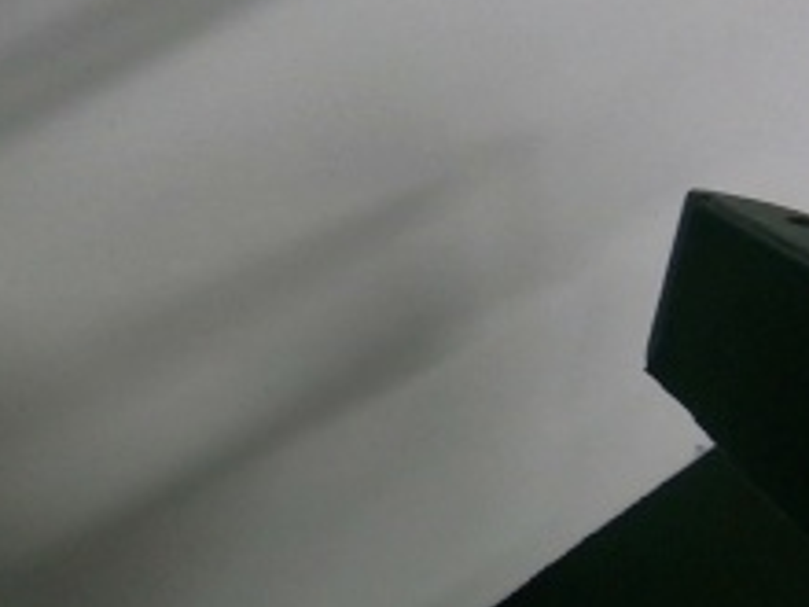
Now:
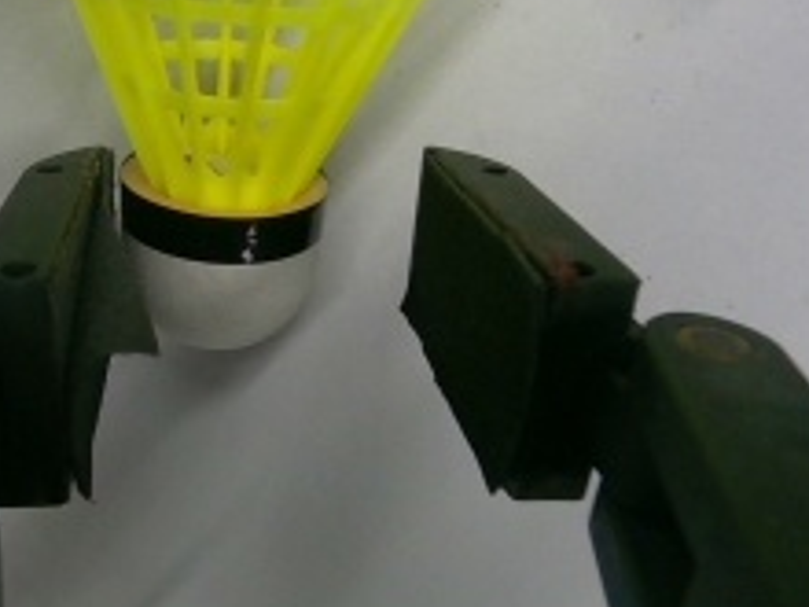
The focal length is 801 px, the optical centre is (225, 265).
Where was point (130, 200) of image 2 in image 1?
on the gripper
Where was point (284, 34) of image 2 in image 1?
out of view
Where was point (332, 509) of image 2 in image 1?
out of view
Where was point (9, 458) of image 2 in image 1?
on the gripper
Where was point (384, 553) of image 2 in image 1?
out of view
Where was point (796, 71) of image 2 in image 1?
out of view
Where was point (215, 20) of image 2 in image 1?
out of view
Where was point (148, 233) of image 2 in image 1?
out of view
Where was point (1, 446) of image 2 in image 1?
on the gripper
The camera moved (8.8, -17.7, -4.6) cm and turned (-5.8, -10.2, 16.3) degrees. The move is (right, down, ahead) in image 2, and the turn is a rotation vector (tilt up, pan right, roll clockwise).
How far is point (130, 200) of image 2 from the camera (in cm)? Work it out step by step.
Same point in image 1: it moves with the camera, so can't triangulate
Estimated depth ≈ 9.4 cm
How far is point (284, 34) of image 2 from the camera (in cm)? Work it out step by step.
Same point in image 1: out of view, so can't triangulate
Estimated depth ≈ 8.2 cm
